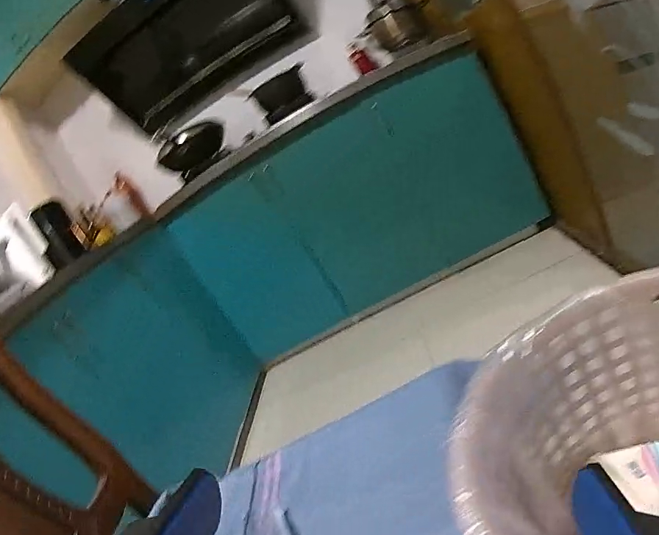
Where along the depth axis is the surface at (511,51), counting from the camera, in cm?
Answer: Around 112.6 cm.
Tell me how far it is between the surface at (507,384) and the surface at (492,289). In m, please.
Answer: Around 1.176 m.
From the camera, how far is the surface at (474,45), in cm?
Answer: Around 136.3 cm.
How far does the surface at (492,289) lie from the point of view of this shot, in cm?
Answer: Around 140.4 cm.
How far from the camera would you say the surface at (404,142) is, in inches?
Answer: Around 58.7 in.
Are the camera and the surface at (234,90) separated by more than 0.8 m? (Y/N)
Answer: Y.
